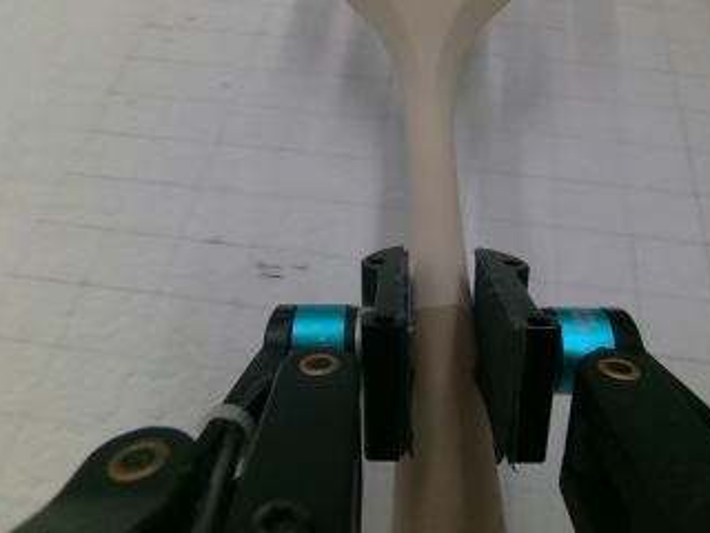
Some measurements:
Measured from the camera, the handle located at [435, 167] is twelve centimetres away.
Pixel [236, 298] appears at a camera distance of fifteen centimetres.
In this photo, of pixel [613, 325] and pixel [409, 23], the more distant one is pixel [409, 23].
Pixel [87, 280] lies at roughly sixteen centimetres from the camera.
The camera sees pixel [85, 400] at a depth of fourteen centimetres.
